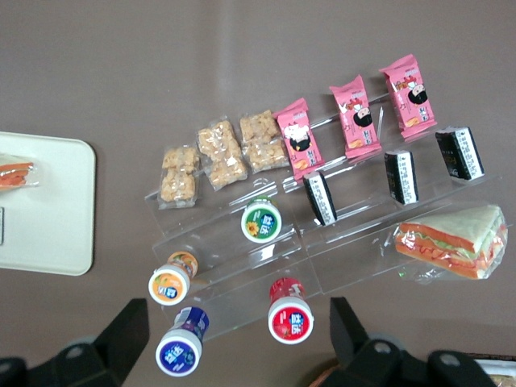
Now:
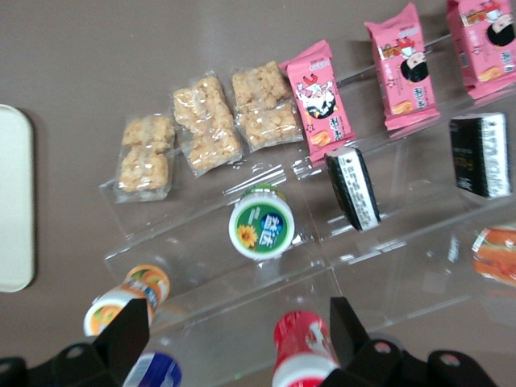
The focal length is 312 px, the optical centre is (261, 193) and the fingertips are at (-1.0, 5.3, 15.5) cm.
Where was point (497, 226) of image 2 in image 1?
[407, 221]
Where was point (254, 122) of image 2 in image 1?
[255, 153]
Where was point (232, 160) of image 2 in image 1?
[240, 179]
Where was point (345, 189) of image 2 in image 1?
[313, 199]
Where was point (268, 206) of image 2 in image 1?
[265, 210]
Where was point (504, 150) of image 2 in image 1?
[411, 174]
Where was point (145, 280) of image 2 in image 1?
[183, 260]
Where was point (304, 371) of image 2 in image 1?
[286, 304]
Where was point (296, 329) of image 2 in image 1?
[283, 286]
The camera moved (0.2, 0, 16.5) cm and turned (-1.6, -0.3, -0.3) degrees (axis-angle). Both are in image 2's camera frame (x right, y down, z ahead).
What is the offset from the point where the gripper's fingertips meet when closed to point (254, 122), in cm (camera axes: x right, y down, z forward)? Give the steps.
Match in image 1: (255, 153)
Lens distortion: small
Corrected for the turn = (255, 153) rotated by (1.6, 0.3, 0.3) degrees = (257, 144)
Disparity in y = 144 - 122 = 22 px
Pixels from centre = 144 - 193 = -49 px
Depth = (focal length * move down - pixels from centre * move ahead) / disparity = (312 * 0 - (-49) * 16.5) / 22 = (0 - (-808.5)) / 22 = 808.5 / 22 = 36.8 cm
Right of the camera ≈ -0.8 cm
Down from the camera ≈ -8.5 cm
From the fingertips = (right, down, depth) - fingertips = (-0.8, -8.5, 36.8) - (-1.0, 5.3, 15.5) = (0.2, -13.8, 21.3) cm
Between the fingers? no
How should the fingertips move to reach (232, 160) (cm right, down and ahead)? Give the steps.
Match in image 1: (240, 179)
Lens distortion: small
Corrected for the turn = (240, 179) rotated by (1.6, 0.3, 0.3) degrees = (242, 170)
Disparity in x = 242 - 232 = 10 px
Pixels from centre = 242 - 261 = -19 px
Depth = (focal length * move right - pixels from centre * move ahead) / disparity = (312 * 0.2 - (-19) * 16.5) / 10 = (62.4 - (-313.5)) / 10 = 375.9 / 10 = 37.6 cm
Right of the camera = (x - centre x) * depth / focal length = (232 - 261) * 37.6 / 312 = -3.5 cm
Down from the camera = (y - centre y) * depth / focal length = (160 - 193) * 37.6 / 312 = -4.0 cm
From the fingertips = (right, down, depth) - fingertips = (-3.5, -4.0, 37.6) - (-1.0, 5.3, 15.5) = (-2.5, -9.3, 22.1) cm
Between the fingers? no
